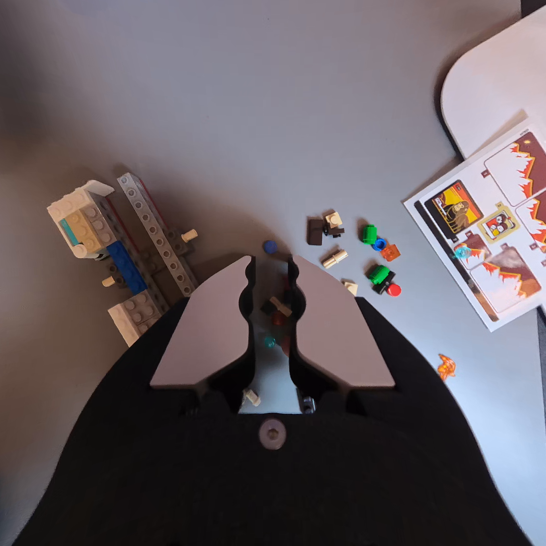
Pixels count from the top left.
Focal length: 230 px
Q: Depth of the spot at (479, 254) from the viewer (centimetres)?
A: It's about 14.1 centimetres away.
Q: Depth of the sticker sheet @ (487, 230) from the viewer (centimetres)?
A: It's about 13.9 centimetres away.
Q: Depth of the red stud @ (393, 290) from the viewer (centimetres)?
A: It's about 14.3 centimetres away.
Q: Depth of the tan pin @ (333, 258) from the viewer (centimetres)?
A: It's about 14.1 centimetres away.
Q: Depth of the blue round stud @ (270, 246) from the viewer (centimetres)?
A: It's about 14.4 centimetres away.
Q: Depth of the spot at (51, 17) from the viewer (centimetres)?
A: It's about 14.2 centimetres away.
